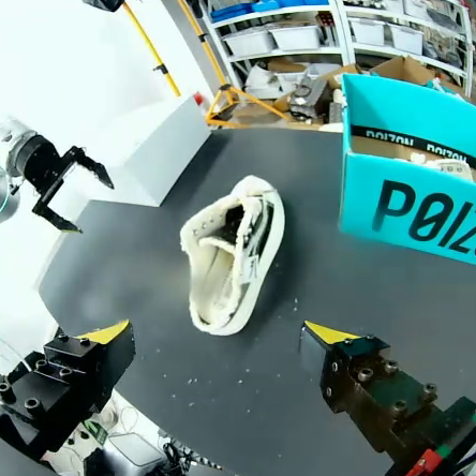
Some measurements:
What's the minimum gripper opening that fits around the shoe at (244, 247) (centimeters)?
13.3cm.
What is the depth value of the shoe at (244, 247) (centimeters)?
27.4cm.
